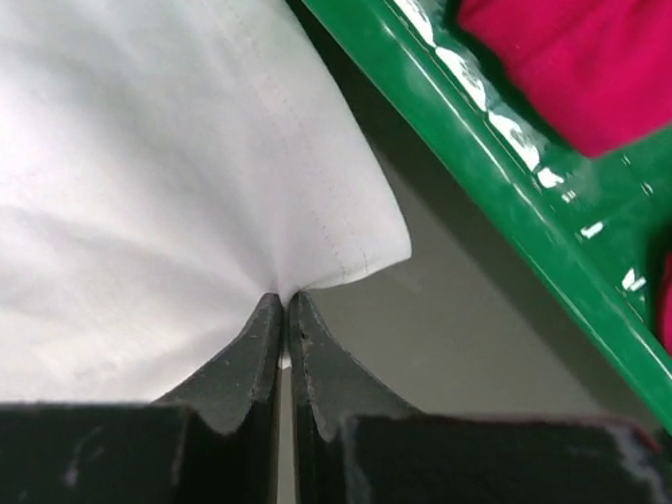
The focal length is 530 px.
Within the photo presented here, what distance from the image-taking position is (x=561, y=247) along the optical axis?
0.406 feet

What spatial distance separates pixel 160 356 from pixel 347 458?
0.159 metres

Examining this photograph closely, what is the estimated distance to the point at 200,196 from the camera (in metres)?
0.162

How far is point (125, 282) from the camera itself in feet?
0.563

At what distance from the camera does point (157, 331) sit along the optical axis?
0.578 feet

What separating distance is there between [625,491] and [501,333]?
6.99 inches

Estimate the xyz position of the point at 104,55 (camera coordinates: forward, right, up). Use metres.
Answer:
(0.150, -0.069, 0.059)

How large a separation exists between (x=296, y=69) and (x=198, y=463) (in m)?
0.134

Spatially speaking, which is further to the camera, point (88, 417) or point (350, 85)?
point (350, 85)

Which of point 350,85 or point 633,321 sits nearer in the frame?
point 633,321

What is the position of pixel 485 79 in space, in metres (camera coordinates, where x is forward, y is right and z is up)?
(0.167, 0.047, 0.054)

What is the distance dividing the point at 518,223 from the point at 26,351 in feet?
0.541

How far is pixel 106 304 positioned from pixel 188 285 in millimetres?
30

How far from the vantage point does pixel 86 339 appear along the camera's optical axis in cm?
17.7

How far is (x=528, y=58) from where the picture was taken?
149 millimetres

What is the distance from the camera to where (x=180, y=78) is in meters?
0.152

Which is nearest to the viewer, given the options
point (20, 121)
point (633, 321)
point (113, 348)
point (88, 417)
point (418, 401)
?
point (88, 417)

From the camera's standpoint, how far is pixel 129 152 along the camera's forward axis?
15.9 centimetres

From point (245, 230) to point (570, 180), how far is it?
4.29 inches

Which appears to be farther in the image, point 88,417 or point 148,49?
point 148,49

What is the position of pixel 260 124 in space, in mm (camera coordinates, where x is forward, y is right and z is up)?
(153, -22, 38)

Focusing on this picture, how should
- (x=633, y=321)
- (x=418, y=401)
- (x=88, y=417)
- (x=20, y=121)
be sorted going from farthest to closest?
(x=418, y=401) → (x=20, y=121) → (x=633, y=321) → (x=88, y=417)

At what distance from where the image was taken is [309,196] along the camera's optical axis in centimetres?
15.6
